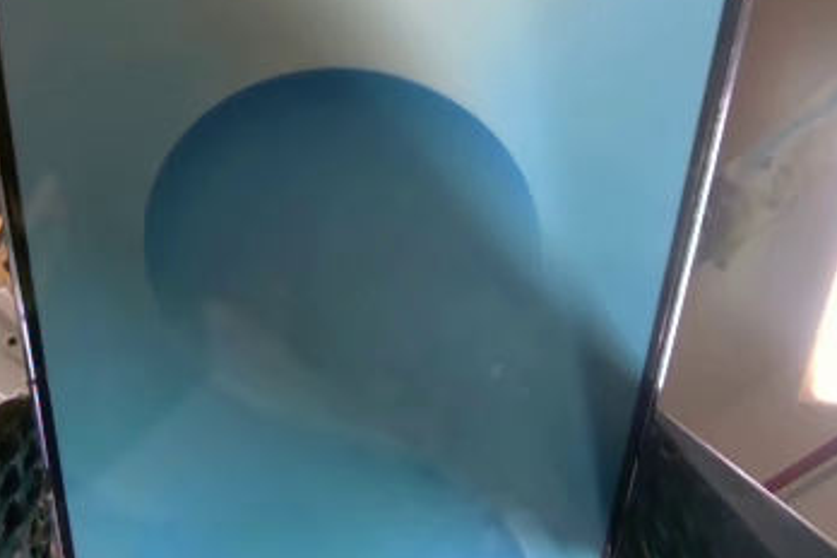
claw tip to the phone seen at (337, 191) distance = 1.5 inches
